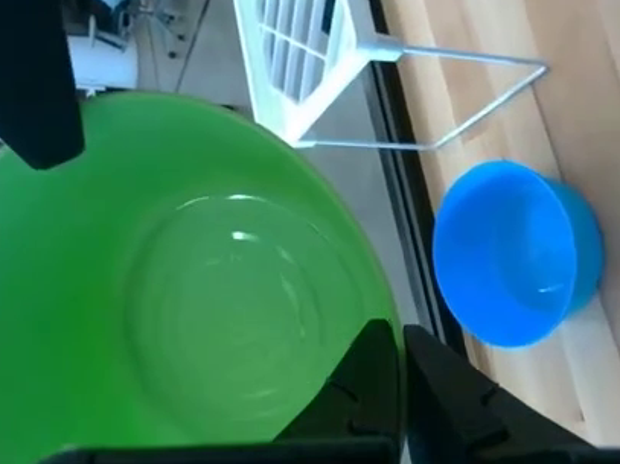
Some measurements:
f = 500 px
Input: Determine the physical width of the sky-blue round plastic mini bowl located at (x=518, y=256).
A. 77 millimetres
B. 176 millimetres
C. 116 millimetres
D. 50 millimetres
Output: C
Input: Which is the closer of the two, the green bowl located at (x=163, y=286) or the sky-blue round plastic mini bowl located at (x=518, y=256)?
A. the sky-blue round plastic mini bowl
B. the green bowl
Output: B
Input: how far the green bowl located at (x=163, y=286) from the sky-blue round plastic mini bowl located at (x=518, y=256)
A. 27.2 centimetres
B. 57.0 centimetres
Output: A
